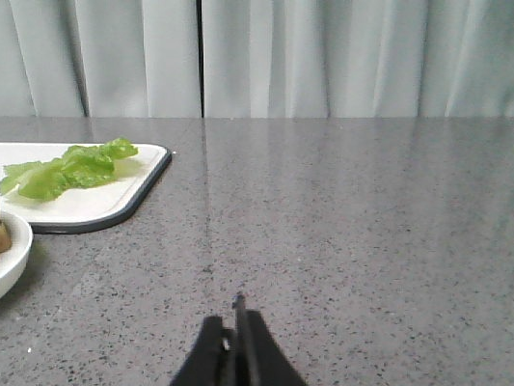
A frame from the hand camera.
gripper approach offset of the lettuce seen at <85, 166>:
14.4 inches
lateral gap from the jaws to the lettuce seen at <85, 166>:
5.7 inches to the left
